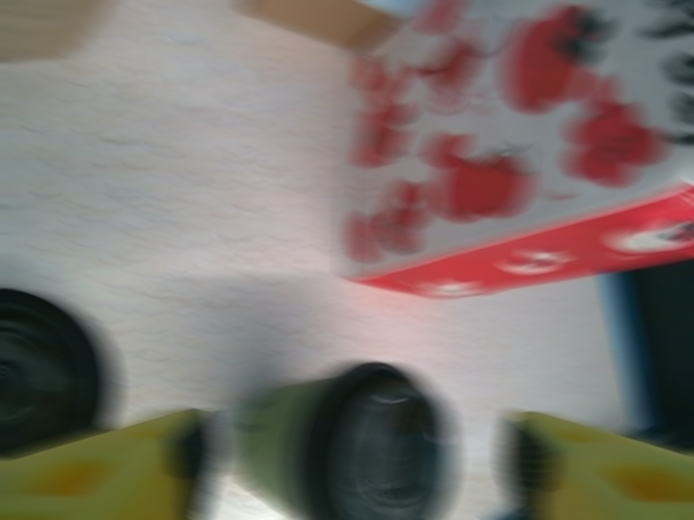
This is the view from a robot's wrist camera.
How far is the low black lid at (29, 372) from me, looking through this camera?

19 cm

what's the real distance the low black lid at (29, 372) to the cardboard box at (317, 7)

32 cm

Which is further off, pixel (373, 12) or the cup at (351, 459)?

pixel (373, 12)

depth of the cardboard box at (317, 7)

36 cm

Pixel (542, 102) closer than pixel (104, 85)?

yep

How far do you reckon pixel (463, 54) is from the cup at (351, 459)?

25 cm

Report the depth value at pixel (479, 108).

27 cm

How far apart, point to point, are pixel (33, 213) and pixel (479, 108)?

26 cm

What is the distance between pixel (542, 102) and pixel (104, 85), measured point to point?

26 cm

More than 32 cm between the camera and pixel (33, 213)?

nope

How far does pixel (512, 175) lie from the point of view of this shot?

25 cm

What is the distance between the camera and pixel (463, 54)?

29 cm

